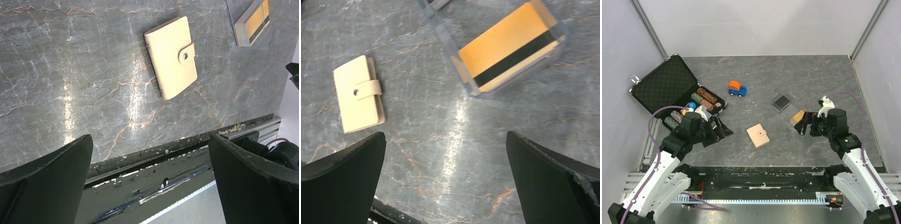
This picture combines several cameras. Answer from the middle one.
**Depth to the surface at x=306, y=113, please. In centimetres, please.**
38.5 centimetres

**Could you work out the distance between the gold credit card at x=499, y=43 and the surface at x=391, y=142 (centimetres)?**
20.2 centimetres

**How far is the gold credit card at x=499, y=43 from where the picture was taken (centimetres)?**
21.4 centimetres

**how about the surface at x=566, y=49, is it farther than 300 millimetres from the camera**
no

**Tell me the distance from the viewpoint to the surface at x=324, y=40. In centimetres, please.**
36.6 centimetres

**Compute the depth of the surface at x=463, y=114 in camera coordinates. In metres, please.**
0.261 metres

